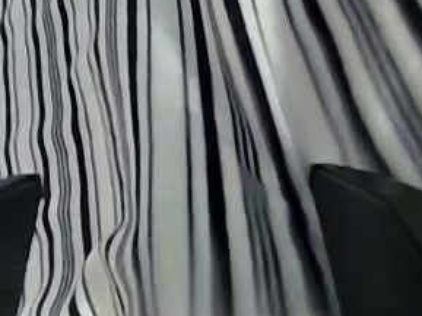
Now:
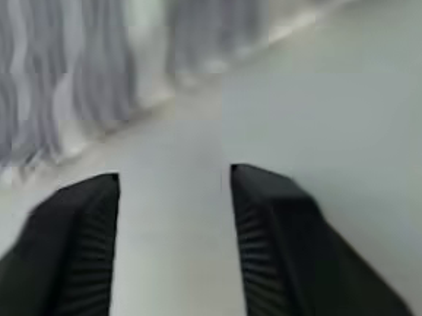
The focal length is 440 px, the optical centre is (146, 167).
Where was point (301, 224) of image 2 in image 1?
on the gripper
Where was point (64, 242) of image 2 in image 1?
on the gripper
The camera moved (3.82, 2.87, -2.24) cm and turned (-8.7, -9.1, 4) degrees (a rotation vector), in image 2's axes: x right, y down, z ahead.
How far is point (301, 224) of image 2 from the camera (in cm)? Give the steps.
Match in image 1: it moves with the camera, so can't triangulate
Estimated depth ≈ 6.7 cm
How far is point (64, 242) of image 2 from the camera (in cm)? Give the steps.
Match in image 1: it moves with the camera, so can't triangulate
Estimated depth ≈ 6.8 cm
